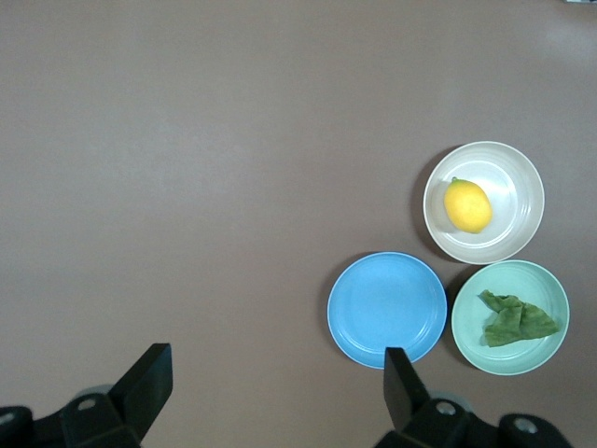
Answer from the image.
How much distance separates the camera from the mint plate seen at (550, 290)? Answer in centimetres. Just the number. 59.2
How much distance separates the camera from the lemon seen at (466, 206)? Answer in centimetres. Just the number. 54.6
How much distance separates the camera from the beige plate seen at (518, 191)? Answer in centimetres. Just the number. 58.5
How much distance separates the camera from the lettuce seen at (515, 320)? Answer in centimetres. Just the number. 58.9
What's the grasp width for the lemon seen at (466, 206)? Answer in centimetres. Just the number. 8.1
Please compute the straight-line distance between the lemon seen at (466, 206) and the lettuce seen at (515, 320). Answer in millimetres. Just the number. 215
